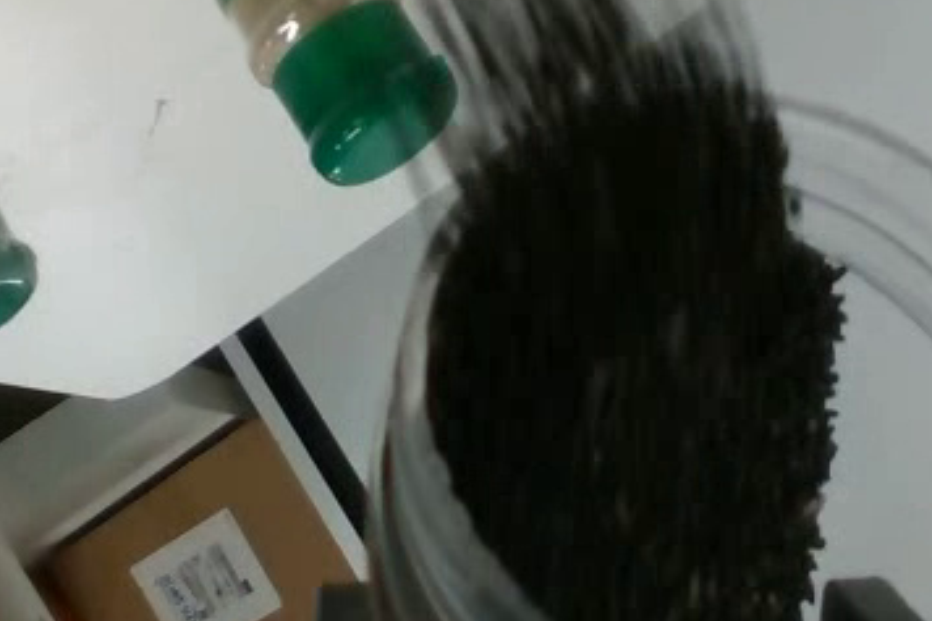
Can I get the width of the green cap at 359,82? Measure in millimeters.
31 mm

